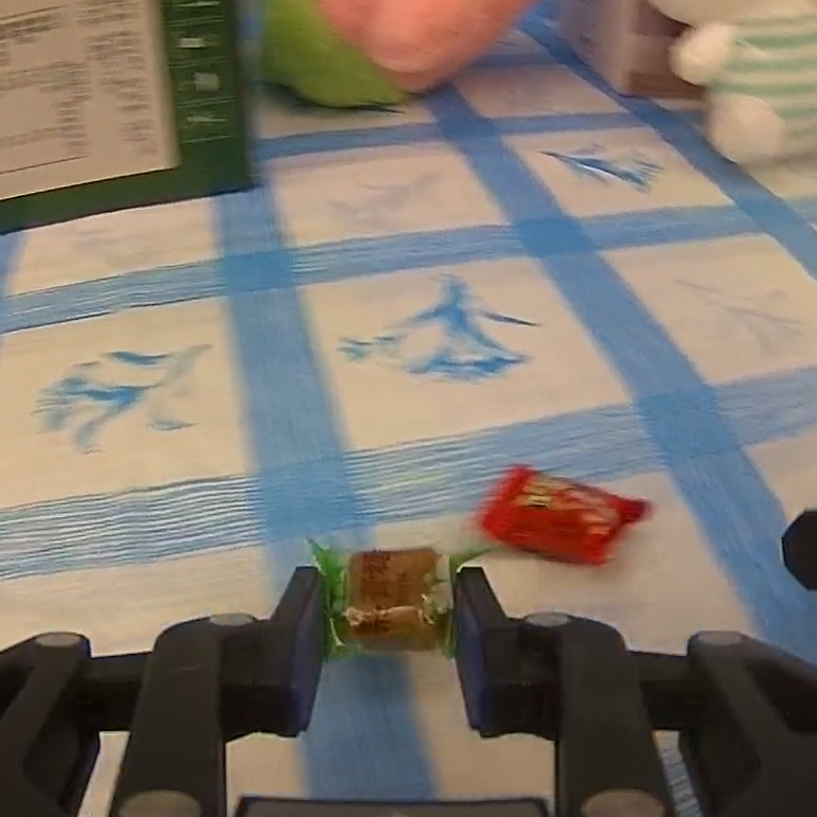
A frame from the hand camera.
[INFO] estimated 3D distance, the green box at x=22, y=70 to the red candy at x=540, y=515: 0.26 m
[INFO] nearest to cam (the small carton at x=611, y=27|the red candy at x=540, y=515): The red candy
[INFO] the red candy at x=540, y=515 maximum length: 0.04 m
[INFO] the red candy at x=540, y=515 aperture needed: 0.02 m
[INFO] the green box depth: 0.28 m
